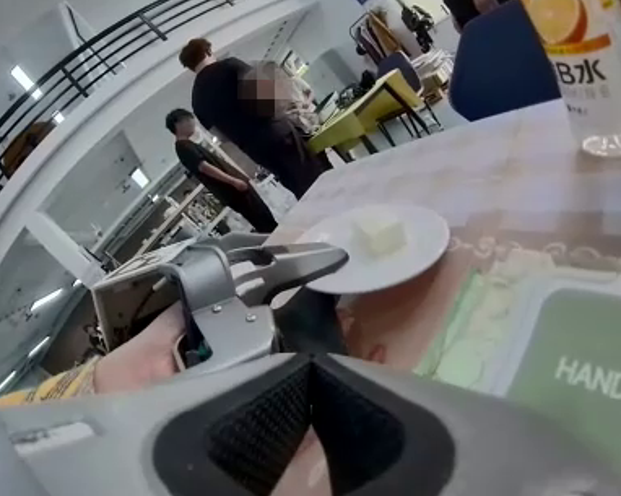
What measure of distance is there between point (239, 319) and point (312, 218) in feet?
1.078

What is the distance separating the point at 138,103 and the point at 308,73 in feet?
10.184

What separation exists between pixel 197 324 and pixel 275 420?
0.197 ft

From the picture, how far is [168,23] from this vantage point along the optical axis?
90.11 inches

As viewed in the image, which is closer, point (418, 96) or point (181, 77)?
point (418, 96)

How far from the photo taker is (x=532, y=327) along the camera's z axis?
10.3 cm

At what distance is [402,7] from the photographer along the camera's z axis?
2.486 metres

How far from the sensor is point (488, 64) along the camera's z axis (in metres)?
0.443

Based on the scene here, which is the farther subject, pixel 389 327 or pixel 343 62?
pixel 343 62

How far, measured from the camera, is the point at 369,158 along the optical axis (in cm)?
44.0

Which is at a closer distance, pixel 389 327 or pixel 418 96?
pixel 389 327

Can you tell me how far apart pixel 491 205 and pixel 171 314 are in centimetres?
24.7

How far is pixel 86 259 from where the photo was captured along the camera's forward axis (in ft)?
6.849

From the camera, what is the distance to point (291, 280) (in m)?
0.174

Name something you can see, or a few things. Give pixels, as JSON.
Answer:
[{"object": "plate", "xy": [395, 252]}]

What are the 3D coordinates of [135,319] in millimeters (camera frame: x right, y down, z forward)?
(-124, 53, 152)

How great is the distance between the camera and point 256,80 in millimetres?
1209

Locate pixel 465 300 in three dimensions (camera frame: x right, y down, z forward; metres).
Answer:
(0.101, 0.035, 0.145)
